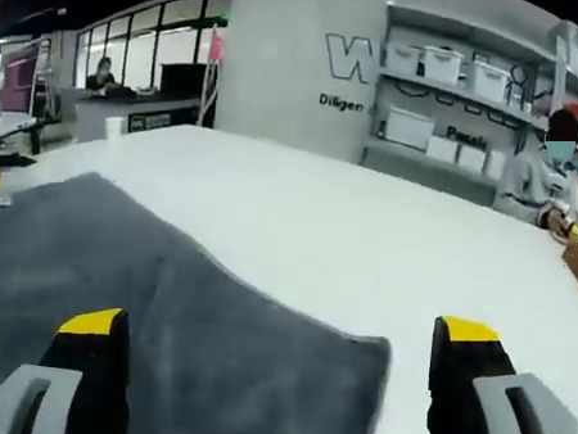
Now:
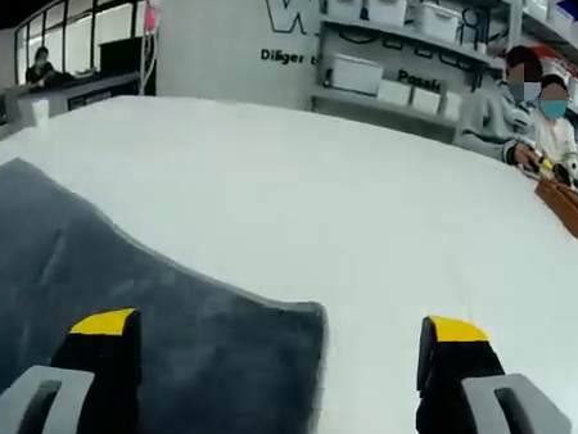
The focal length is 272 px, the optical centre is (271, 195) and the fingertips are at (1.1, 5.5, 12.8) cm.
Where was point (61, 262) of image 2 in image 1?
[166, 285]
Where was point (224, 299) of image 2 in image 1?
[303, 328]
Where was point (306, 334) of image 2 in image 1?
[373, 363]
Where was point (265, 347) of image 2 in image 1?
[336, 371]
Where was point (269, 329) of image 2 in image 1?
[341, 356]
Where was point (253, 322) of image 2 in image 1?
[328, 349]
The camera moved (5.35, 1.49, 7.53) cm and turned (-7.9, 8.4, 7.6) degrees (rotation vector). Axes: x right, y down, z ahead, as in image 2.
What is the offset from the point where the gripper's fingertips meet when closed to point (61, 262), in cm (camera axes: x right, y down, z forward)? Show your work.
Match in image 1: (166, 285)
Lens distortion: too large to triangulate
Depth by eye ≈ 20.5 cm
Right of the camera ≈ -21.0 cm
Down from the camera ≈ 6.6 cm
Offset = (right, down, depth) − fingertips = (-21.0, 6.6, 20.5) − (1.1, 5.5, 12.8) = (-22.1, 1.1, 7.7) cm
Would the fingertips close on that exact spot? no
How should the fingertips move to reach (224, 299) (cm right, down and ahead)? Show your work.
Match in image 1: (303, 328)
Lens distortion: too large to triangulate
Depth by eye ≈ 20.1 cm
Right of the camera ≈ -3.7 cm
Down from the camera ≈ 8.2 cm
Offset = (right, down, depth) − fingertips = (-3.7, 8.2, 20.1) − (1.1, 5.5, 12.8) = (-4.8, 2.7, 7.3) cm
Would the fingertips close on that exact spot? no
